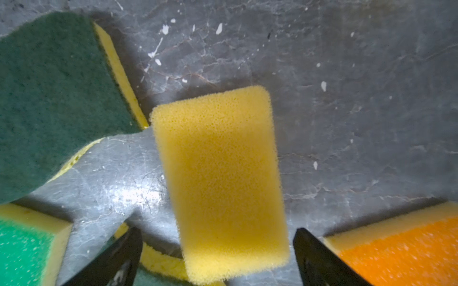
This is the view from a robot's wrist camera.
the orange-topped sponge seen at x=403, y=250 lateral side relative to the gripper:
right
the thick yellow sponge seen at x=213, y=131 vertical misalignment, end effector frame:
up 0.053 metres
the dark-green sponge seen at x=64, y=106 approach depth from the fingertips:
0.027 metres
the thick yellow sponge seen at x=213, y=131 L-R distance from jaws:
left 0.005 metres
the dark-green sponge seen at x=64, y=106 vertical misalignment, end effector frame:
up 0.065 metres
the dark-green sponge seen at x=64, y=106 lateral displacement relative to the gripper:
left 0.089 metres
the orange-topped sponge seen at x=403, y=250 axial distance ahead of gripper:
0.013 metres
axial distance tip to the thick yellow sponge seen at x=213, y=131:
0.022 metres
